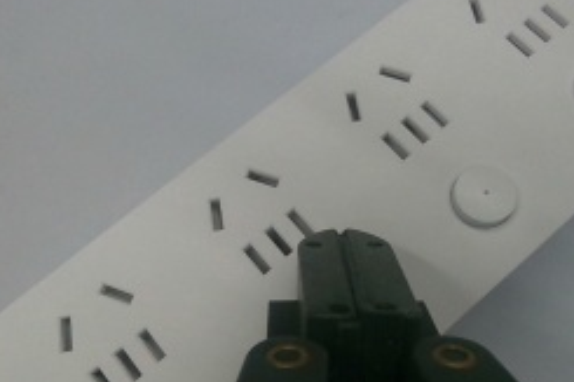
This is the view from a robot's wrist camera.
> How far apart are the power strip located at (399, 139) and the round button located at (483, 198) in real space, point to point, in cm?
2.3
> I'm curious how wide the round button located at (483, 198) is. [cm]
1.4
